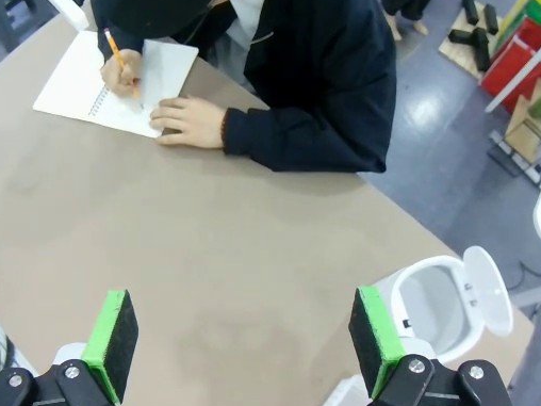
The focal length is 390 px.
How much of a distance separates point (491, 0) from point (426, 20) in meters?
0.791

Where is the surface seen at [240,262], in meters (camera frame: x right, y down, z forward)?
(-0.046, 0.090, 0.582)

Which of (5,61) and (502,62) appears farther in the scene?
(502,62)

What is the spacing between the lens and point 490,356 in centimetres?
55.9

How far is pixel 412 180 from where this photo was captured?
167.5 centimetres

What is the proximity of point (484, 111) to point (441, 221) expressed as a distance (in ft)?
2.482

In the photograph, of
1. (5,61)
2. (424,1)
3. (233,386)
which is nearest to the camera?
(233,386)

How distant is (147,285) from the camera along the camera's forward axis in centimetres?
55.7

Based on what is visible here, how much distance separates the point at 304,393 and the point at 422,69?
1897mm

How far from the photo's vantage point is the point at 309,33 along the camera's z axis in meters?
0.579

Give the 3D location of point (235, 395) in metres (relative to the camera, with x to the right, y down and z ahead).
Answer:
(-0.051, 0.278, 0.513)

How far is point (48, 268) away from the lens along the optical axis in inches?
21.63

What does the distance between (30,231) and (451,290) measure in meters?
0.667

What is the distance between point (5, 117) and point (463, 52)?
229.0 cm

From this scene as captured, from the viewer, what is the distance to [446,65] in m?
1.961

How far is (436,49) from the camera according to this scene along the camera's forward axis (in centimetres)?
199.7

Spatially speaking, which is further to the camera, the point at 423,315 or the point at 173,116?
the point at 173,116

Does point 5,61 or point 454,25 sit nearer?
point 5,61

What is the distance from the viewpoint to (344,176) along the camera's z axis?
2.122 feet

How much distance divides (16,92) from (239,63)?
0.493 m

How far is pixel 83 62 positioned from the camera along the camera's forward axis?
0.685m

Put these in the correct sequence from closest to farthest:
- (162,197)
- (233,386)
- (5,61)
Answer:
(233,386), (162,197), (5,61)

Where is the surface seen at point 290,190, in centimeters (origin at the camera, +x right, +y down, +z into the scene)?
(3.2, -2.1, 62.9)
